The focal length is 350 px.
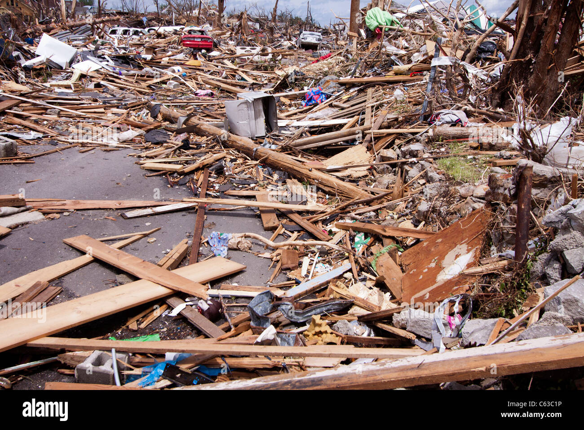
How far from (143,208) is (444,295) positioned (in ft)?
14.3

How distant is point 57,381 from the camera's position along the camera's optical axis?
274 centimetres

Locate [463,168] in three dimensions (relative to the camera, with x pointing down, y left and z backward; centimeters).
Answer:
(-69, -257, -521)

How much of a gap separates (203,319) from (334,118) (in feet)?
21.7

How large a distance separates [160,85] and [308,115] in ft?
22.0

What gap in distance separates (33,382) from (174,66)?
565 inches

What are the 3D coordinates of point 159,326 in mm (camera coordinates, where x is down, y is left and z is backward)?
(1096, 1304, -3426)

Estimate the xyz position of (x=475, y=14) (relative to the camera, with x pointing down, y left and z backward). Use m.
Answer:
(-7.11, -6.53, -12.34)

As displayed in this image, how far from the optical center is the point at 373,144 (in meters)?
7.21

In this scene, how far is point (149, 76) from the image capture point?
1379 centimetres

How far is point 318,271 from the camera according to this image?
173 inches

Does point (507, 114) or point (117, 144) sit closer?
point (507, 114)

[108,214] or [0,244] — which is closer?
[0,244]

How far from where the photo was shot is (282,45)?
68.4 feet

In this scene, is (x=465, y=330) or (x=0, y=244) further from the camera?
(x=0, y=244)

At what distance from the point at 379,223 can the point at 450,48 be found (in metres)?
5.81

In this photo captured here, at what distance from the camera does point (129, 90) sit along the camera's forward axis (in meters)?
12.1

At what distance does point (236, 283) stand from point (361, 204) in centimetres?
245

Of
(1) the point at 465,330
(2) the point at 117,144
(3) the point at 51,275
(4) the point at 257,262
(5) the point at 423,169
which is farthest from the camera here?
(2) the point at 117,144

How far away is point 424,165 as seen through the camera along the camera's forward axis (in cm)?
574

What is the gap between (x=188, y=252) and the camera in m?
4.58

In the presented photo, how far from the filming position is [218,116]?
9.33 metres

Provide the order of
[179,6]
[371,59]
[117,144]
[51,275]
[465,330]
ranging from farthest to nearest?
1. [179,6]
2. [371,59]
3. [117,144]
4. [51,275]
5. [465,330]
